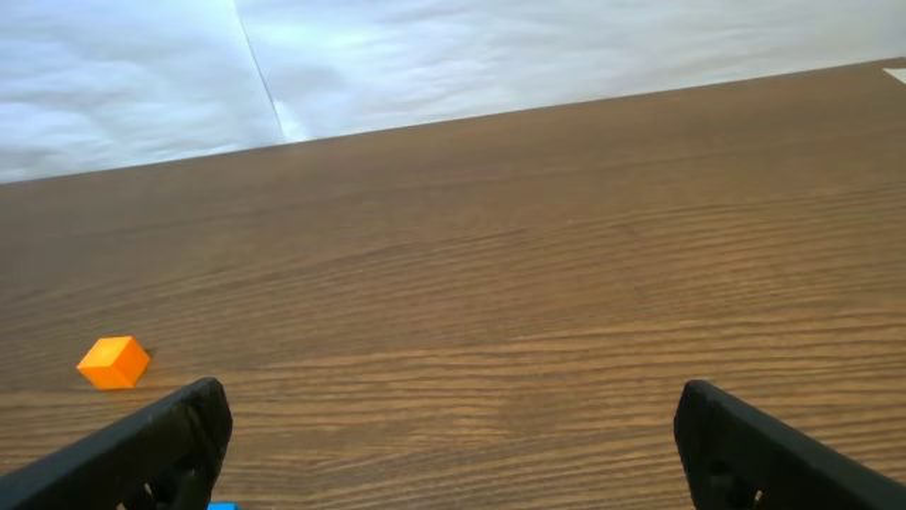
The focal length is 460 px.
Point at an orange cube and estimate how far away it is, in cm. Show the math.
Position in the image: (115, 361)
Endpoints: (95, 343), (134, 382)
Size in the image = √((134 - 95)² + (382 - 343)²) = 55 px
Real size ≈ 4.0 cm
Distance = focal length × real size / size in the image = 460 × 4.0 / 55 = 33.5 cm
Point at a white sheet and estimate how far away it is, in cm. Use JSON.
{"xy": [133, 87], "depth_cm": 58.3}
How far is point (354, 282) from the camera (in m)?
0.388
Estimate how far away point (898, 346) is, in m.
0.275
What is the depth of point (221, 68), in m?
0.571
